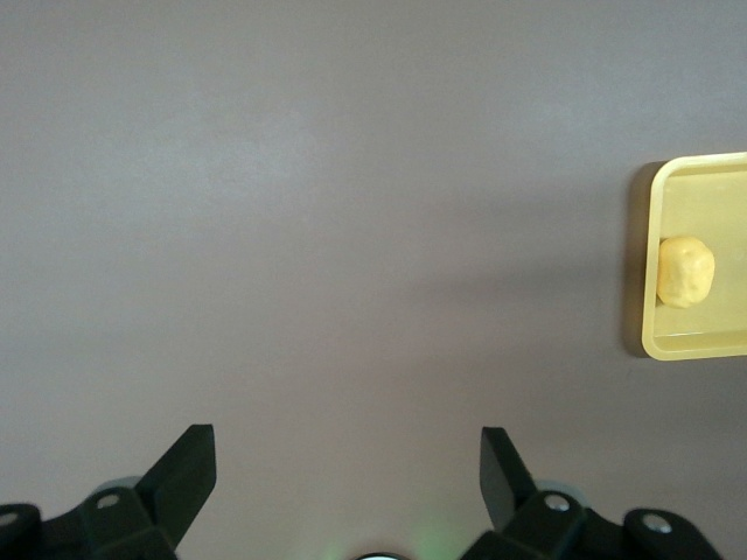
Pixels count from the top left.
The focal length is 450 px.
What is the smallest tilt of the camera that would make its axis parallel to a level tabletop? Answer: 79°
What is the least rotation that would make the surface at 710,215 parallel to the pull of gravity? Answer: 87°
